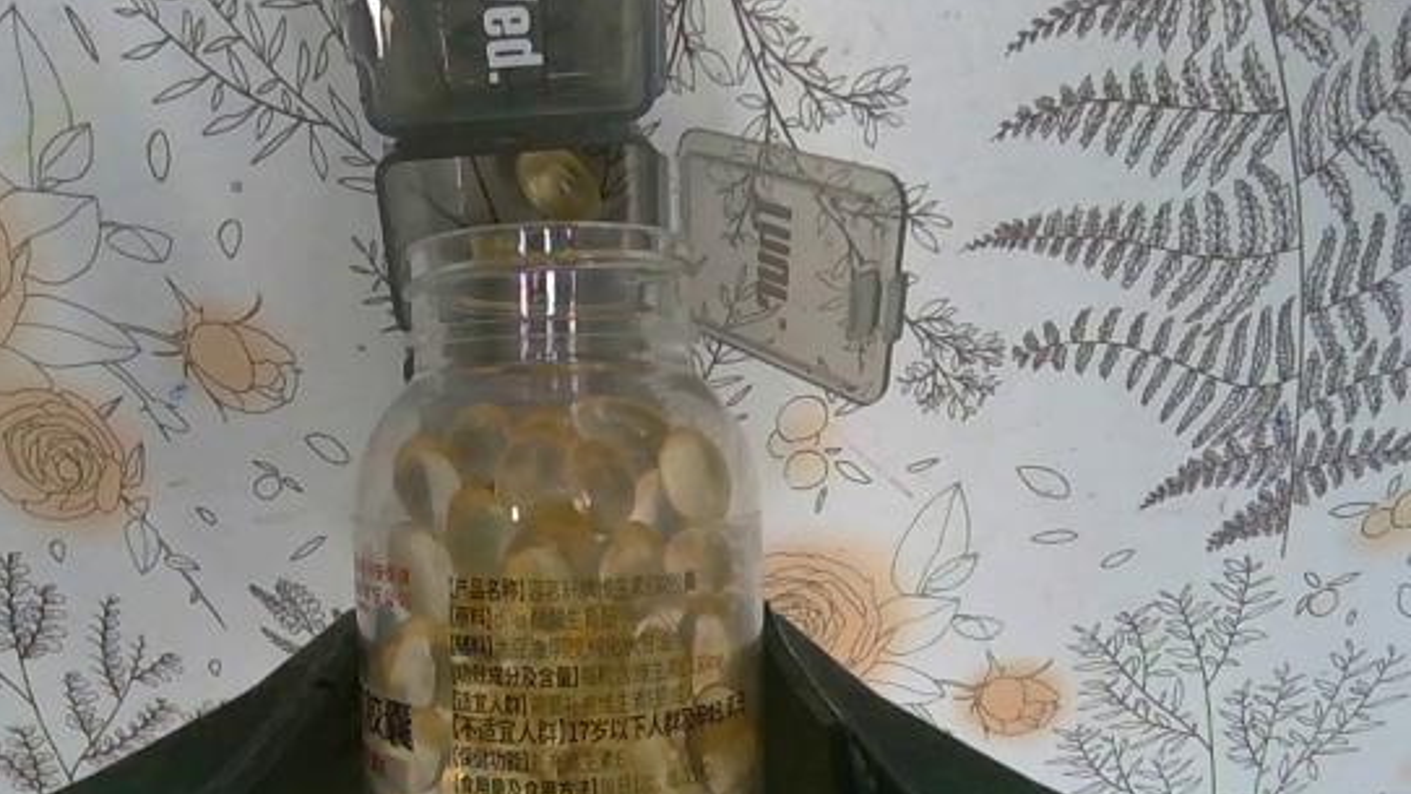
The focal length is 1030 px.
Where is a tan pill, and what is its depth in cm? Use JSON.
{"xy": [696, 477], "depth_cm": 11.4}
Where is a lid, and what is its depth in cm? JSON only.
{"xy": [501, 1], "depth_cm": 12.6}
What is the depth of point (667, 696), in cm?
11.0
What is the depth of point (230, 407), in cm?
17.7
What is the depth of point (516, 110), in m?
0.13
